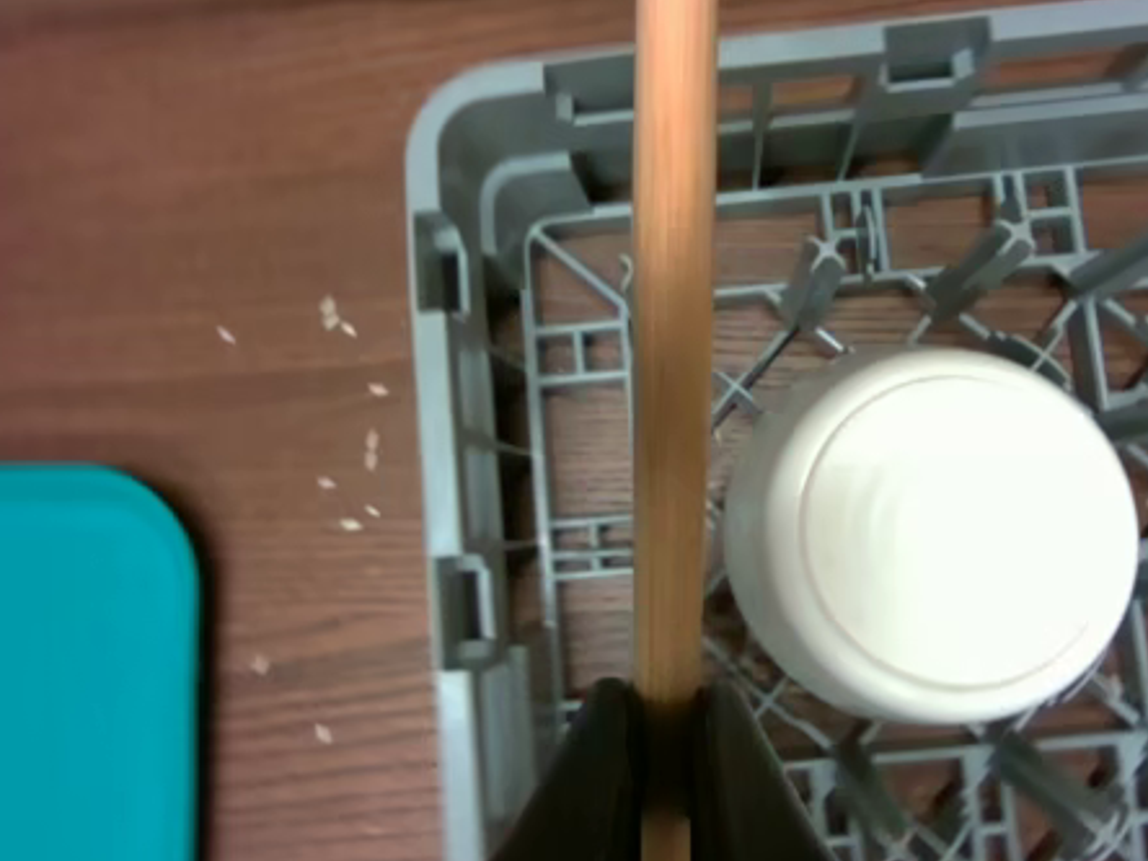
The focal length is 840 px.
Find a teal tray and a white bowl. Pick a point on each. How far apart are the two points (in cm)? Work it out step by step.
Teal tray: pixel (16, 564), depth ~ 32.8 cm
White bowl: pixel (932, 539), depth ~ 21.7 cm
Offset in the image plane ~ 32.6 cm
Depth offset = 32.8 - 21.7 = 11.1 cm
Total distance = sqrt(offset in the image plane**2 + depth offset**2) = sqrt(32.6**2 + 11.1**2) = 34.4 cm
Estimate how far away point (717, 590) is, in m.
0.304
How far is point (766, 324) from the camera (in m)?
0.317
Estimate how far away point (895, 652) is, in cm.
21.4
